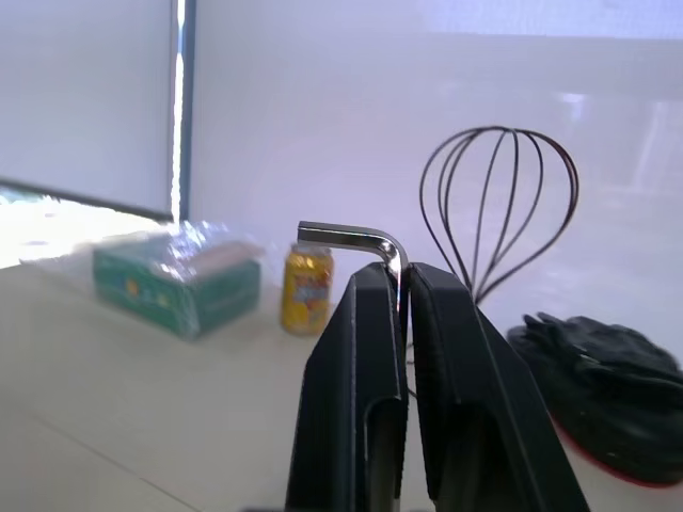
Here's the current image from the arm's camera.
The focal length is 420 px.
Range to the loose hex key seen at (358, 237), in centimeters?
about 10.4 cm
Depth of the spot at pixel (294, 264) from the viewer, in centimeters?
about 54.0 cm
Give the depth of the spot at pixel (409, 289) relative to the camera. Report lengths in centimeters.
about 9.1 cm
What's the difference between how far the spot at pixel (522, 329) is and how far the spot at pixel (310, 237) is from the camera, in centimeters?
about 44.5 cm
From where the camera sits, does the black glove seen at (599, 357) lie nearer than the spot at pixel (315, 363)? Answer yes or no.
no
Let me know the depth of the spot at pixel (208, 321). Report lengths in centimeters.
about 51.7 cm
